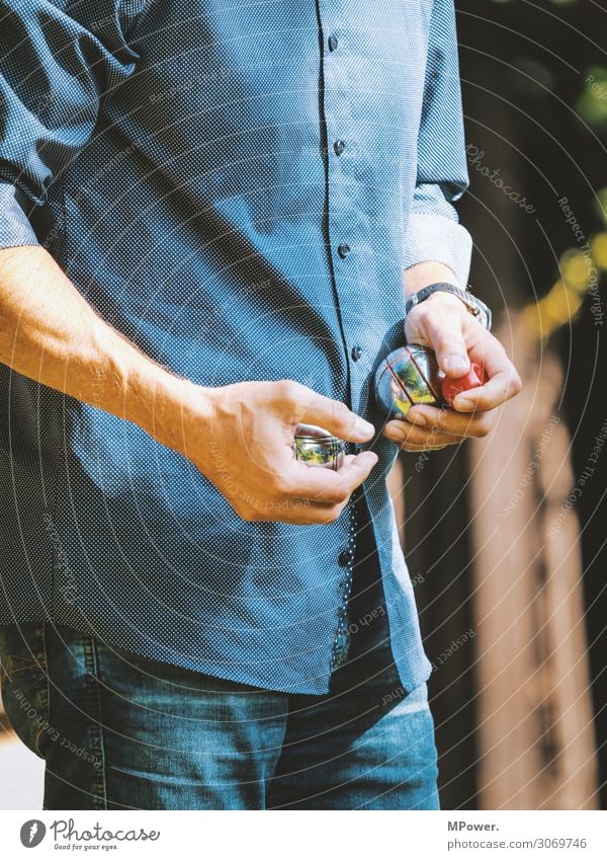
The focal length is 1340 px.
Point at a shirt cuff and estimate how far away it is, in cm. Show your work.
Position in the image: (439, 244)
Endpoints: (409, 226), (469, 262)
Span in pixels = sqrt((469 - 409)^2 + (262 - 226)^2) = 70 px
True span: about 6.9 cm
Distance from the camera = focal length * true span / span in pixels = 1340 * 6.9 / 70 = 132.1 cm
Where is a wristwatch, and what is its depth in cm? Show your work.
Position in the image: (460, 295)
Endpoints: (414, 293), (490, 310)
Span in pixels = sqrt((490 - 414)^2 + (310 - 293)^2) = 78 px
True span: about 7.3 cm
Distance from the camera = focal length * true span / span in pixels = 1340 * 7.3 / 78 = 125.4 cm
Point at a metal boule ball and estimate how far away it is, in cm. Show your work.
Position in the image: (408, 380)
Endpoints: (381, 409), (433, 352)
Span in pixels = sqrt((433 - 381)^2 + (409 - 352)^2) = 77 px
True span: about 6.9 cm
Distance from the camera = focal length * true span / span in pixels = 1340 * 6.9 / 77 = 120.1 cm
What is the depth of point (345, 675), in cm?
119.3
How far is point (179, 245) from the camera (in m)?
1.130
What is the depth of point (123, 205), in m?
1.121
